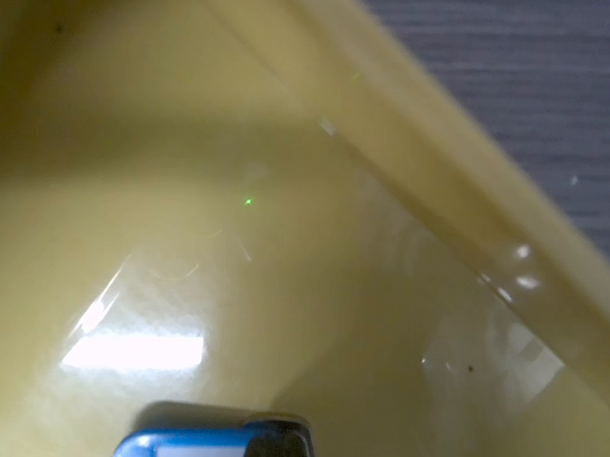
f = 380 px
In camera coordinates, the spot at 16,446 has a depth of 10.1 centimeters.
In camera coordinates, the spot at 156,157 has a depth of 8.8 centimeters.
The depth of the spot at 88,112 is 8.6 centimeters.
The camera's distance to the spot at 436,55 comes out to 8.4 centimeters.
